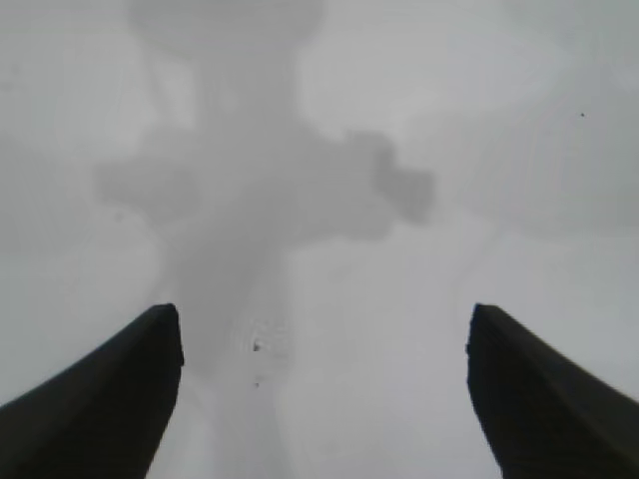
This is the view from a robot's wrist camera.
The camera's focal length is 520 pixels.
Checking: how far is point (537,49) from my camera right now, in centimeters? About 25.3 centimeters
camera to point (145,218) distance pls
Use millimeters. About 281 millimeters
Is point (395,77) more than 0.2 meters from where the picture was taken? Yes
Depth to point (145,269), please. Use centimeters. About 28.8 centimeters
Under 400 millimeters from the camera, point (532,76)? Yes
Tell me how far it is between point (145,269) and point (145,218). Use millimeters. About 30 millimeters
